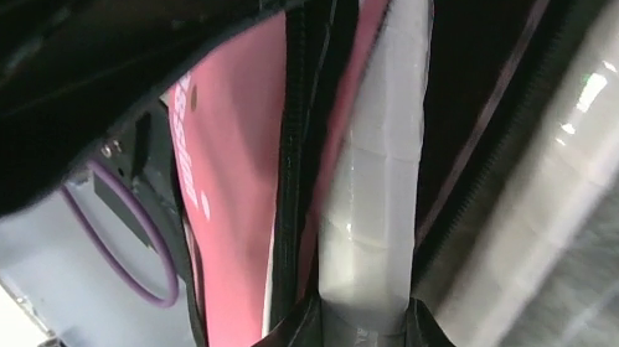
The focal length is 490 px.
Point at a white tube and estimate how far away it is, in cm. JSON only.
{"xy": [366, 237], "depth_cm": 12.3}
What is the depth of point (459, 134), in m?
0.166
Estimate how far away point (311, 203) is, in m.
0.123
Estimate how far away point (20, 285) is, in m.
0.643
